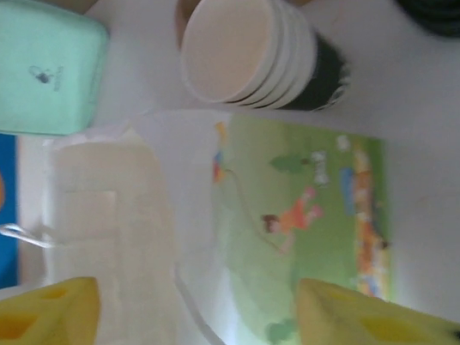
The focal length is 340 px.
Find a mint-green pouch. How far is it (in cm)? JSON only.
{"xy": [39, 52], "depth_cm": 63.7}
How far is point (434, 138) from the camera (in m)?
0.28
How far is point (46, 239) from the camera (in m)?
0.23
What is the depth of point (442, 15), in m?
0.23
